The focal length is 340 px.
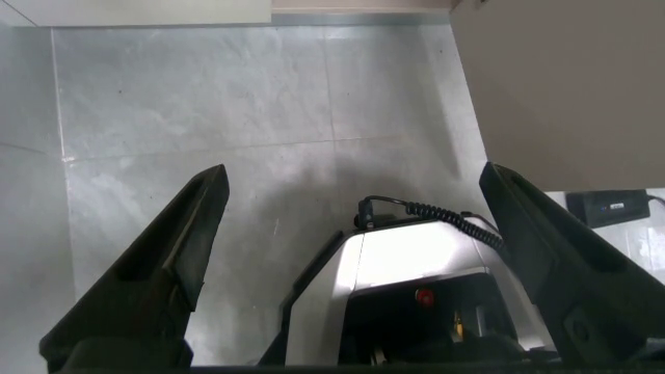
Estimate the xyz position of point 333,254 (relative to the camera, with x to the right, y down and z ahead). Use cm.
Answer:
(0.3, 9.8, 54.1)

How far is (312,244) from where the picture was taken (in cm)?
77.6

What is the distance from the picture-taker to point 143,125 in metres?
0.71

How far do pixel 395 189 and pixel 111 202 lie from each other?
2.048ft

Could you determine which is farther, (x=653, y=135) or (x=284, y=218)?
(x=284, y=218)

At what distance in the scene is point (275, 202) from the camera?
2.489 feet

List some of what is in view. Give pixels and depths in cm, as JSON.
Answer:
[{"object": "grey marbled tile floor", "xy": [260, 104], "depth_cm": 74.7}]

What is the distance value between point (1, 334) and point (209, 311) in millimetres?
333

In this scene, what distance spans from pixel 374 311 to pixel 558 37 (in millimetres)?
525

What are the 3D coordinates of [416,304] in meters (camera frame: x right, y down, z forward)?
(0.141, 0.185, 0.555)

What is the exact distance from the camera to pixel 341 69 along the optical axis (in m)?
0.78

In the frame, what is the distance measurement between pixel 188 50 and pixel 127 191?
1.071 ft

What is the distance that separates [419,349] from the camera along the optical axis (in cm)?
55.4

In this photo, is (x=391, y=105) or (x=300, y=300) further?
(x=391, y=105)

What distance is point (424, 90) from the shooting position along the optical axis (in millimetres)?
820

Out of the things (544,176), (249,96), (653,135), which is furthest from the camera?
(249,96)

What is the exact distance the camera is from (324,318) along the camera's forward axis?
1.736 ft

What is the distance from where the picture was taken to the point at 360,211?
23.17 inches
